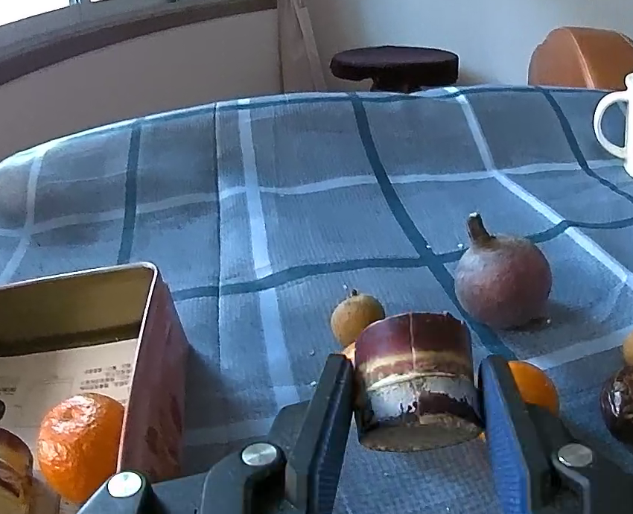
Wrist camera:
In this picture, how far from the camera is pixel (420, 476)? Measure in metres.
Around 0.156 m.
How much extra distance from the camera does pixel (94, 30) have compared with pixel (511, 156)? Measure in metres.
Around 0.793 m.
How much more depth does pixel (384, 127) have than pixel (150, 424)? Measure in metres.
Around 0.239 m.
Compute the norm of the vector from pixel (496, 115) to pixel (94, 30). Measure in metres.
Around 1.301 m.
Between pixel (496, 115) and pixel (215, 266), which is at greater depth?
Pixel (496, 115).
